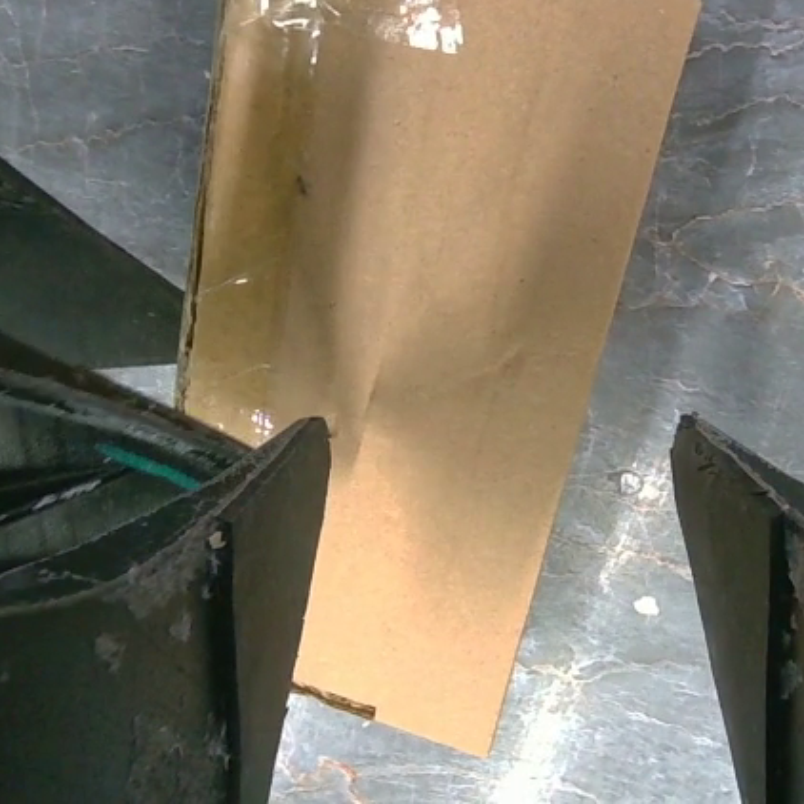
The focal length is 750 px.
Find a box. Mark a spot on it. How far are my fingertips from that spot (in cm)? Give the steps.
Where the fingertips would meet: at (499, 439), depth ≈ 14.9 cm
Box: at (441, 113), depth ≈ 14.6 cm
Ahead = object depth − fingertip depth = 14.6 − 14.9 = -0.3 cm
Right of the fingertips ≈ -1.1 cm
Down from the fingertips ≈ -6.4 cm
Total distance = √(ahead² + right² + down²) = √((-0.3)² + (-1.1)² + (-6.4)²) = 6.5 cm
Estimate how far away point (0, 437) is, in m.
0.110
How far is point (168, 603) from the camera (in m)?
0.079
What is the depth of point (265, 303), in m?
0.164
